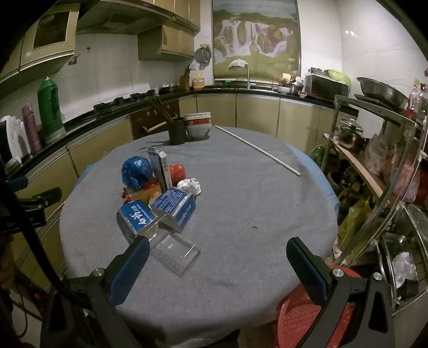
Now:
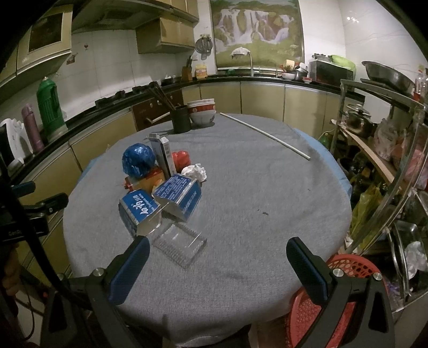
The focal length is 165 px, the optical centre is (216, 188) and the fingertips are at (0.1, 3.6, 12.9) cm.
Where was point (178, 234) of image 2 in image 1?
[173, 245]
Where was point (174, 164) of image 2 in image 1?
[170, 177]
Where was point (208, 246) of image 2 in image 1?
[201, 256]
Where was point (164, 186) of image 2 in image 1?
[161, 199]
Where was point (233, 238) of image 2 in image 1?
[225, 249]
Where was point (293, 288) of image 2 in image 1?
[279, 296]
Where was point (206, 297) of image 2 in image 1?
[199, 302]
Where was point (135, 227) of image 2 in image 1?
[133, 236]
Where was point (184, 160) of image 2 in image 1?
[180, 174]
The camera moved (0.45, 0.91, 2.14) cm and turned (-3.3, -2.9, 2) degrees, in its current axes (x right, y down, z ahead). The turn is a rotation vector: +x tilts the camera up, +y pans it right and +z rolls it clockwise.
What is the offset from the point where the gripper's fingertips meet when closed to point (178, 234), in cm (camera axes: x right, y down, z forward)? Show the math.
Match in image 1: (173, 245)
Lens distortion: small
Corrected for the turn = (173, 245) rotated by (3.3, 2.9, -2) degrees = (184, 235)
Disparity in x = 184 - 178 = 6 px, too small to triangulate
Depth ≈ 25.9 cm
Right of the camera ≈ -6.4 cm
Down from the camera ≈ 7.7 cm
From the fingertips = (right, down, depth) - fingertips = (-6.4, 7.7, 25.9) - (0.1, 3.6, 12.9) = (-6.5, 4.1, 13.0) cm
Between the fingers? no
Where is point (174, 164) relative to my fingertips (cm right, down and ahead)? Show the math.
Match in image 1: (170, 177)
Lens distortion: small
Corrected for the turn = (170, 177) rotated by (3.3, 2.9, -2) degrees = (178, 169)
Disparity in y = 169 - 164 = 5 px, too small to triangulate
Depth ≈ 34.4 cm
Right of the camera ≈ -9.2 cm
Down from the camera ≈ -5.1 cm
From the fingertips = (right, down, depth) - fingertips = (-9.2, -5.1, 34.4) - (0.1, 3.6, 12.9) = (-9.3, -8.7, 21.5) cm
Between the fingers? no
